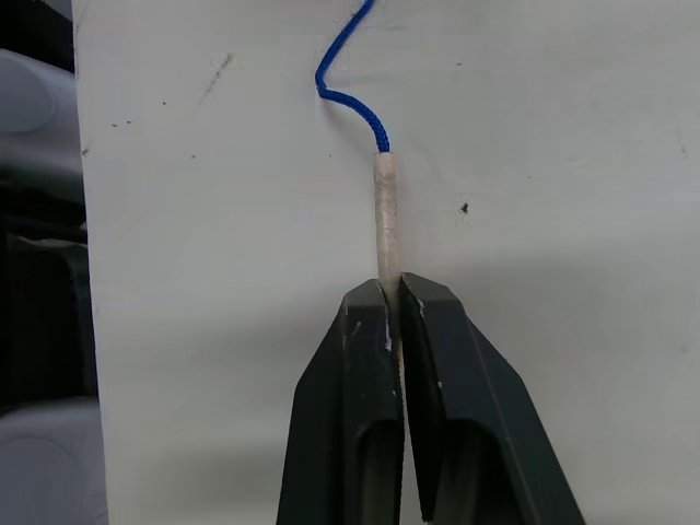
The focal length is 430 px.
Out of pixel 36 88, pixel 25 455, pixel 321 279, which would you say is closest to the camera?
pixel 321 279

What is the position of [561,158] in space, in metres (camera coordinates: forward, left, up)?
(0.115, -0.057, 0.027)

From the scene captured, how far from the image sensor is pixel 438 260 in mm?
109

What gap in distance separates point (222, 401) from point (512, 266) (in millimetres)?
81

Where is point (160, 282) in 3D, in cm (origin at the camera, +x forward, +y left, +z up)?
(11.4, 5.1, -0.6)

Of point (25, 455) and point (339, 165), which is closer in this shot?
point (339, 165)

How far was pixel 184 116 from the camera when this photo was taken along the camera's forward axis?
12.3 cm

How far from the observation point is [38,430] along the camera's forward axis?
9.14 inches

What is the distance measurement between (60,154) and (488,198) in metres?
0.297

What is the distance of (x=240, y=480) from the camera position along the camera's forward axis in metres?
0.102

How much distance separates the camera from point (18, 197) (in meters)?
0.297

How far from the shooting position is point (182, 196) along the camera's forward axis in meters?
0.118

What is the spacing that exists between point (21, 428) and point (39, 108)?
0.655 feet

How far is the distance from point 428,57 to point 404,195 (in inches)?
1.67

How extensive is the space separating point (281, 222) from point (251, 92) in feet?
0.133

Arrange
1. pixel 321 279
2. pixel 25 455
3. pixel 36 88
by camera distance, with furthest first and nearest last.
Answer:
pixel 36 88, pixel 25 455, pixel 321 279

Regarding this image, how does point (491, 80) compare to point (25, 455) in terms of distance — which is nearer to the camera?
point (491, 80)

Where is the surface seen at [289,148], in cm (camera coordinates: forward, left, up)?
(11.8, 1.7, 3.0)

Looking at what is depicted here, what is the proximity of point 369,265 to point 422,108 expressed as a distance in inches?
1.84

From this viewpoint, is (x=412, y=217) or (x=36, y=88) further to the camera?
(x=36, y=88)

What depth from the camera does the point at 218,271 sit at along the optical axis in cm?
11.3

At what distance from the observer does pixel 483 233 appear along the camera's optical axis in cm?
11.0

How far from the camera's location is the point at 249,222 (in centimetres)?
11.5
